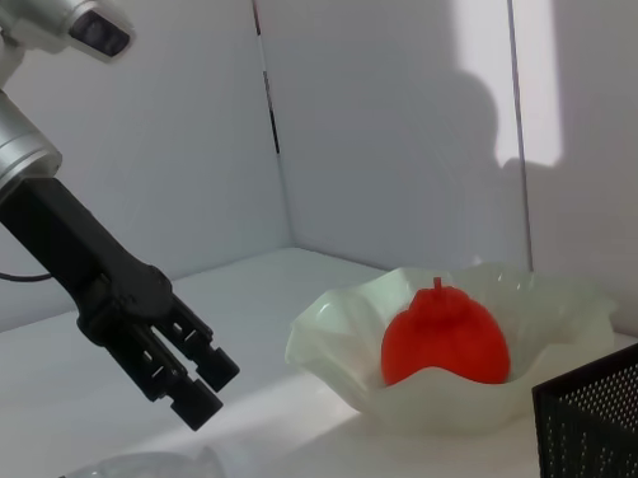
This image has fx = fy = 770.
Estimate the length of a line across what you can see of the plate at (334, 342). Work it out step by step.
Physical size ~ 20.8 cm
Edges: (288, 359), (614, 341)
Size in pixels = sqrt((614 - 288)**2 + (359 - 341)**2) = 326 px
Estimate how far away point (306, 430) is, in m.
0.53
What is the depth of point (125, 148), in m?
0.90
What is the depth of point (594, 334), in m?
0.51
